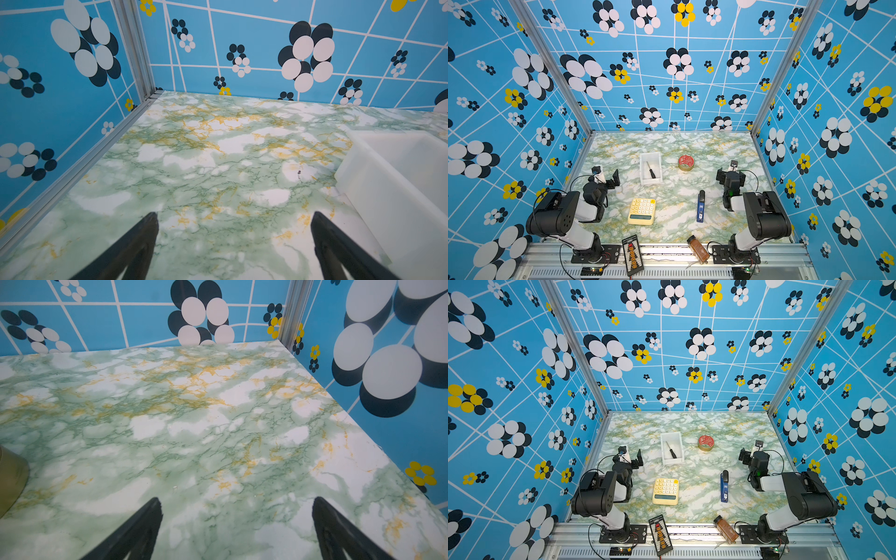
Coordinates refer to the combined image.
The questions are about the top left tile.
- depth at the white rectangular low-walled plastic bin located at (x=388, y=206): 16.5 cm
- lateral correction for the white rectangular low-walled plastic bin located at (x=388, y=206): Right
